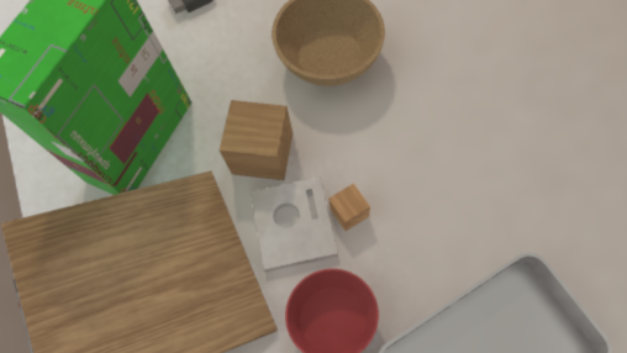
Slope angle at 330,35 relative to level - 2°
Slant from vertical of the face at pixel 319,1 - 20°
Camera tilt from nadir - 25°
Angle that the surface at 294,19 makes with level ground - 65°
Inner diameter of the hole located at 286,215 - 1.0 inches
